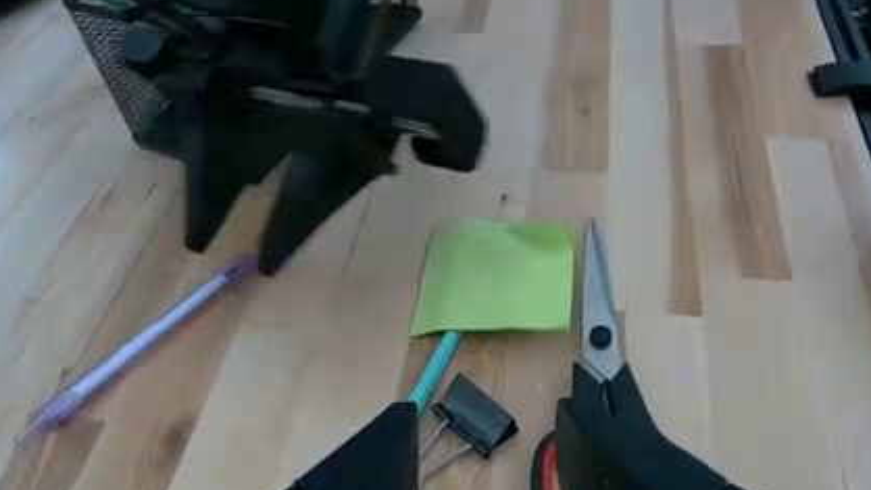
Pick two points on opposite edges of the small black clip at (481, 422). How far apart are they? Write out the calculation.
True size ~ 3.3 cm
Edges: (447, 390), (504, 443)
Size in the image = sqrt((504 - 447)**2 + (443 - 390)**2) = 78 px
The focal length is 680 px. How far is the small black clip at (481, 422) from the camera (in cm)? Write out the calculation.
Depth = focal length * true size / size in the image = 680 * 3.3 / 78 = 28.8 cm
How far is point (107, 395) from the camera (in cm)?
31.9
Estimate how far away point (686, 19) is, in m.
0.481
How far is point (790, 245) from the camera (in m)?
0.339
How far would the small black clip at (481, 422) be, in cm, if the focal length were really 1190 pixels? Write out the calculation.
Depth = focal length * true size / size in the image = 1190 * 3.3 / 78 = 50.3 cm
